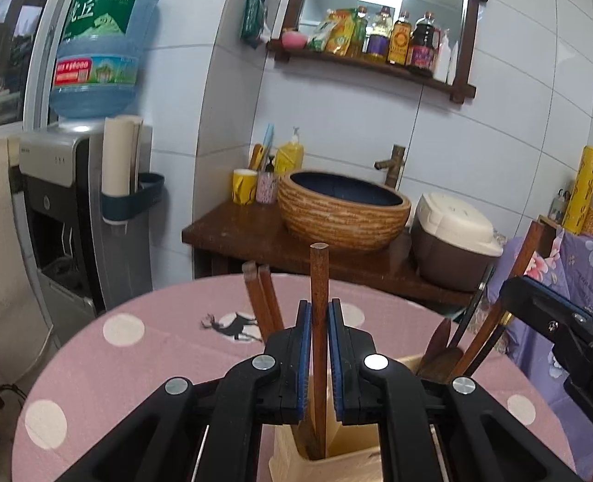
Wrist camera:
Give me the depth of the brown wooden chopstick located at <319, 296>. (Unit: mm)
Its depth is about 117 mm.
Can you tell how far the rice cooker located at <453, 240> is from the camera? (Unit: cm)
Roughly 56 cm from the viewpoint.
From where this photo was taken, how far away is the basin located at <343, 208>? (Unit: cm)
Close to 63 cm.
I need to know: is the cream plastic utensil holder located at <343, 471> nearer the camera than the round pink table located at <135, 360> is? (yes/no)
yes
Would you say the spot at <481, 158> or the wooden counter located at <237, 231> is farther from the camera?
It would be the spot at <481, 158>.
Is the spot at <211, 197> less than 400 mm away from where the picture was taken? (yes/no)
no
